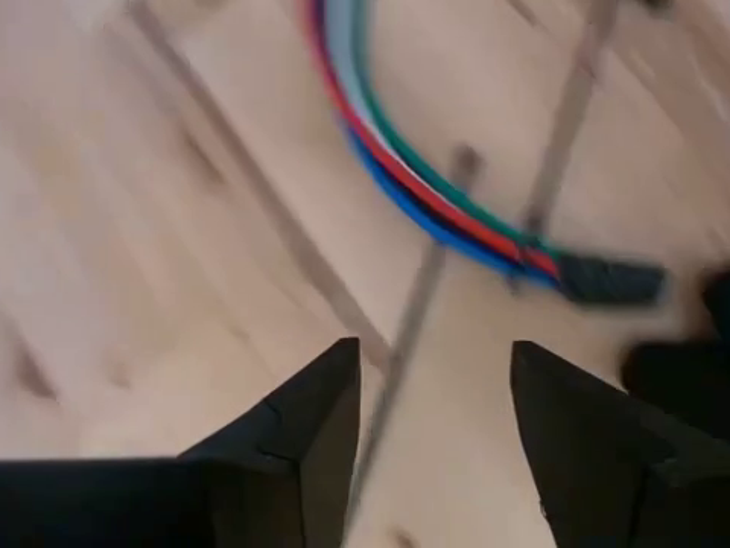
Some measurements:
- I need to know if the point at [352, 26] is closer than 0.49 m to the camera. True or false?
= true
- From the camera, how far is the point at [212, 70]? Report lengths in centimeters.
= 21.5
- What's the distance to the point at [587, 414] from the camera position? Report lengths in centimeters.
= 7.0
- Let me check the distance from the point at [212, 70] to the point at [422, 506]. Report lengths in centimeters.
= 19.7
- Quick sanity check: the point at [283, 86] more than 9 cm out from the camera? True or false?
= true
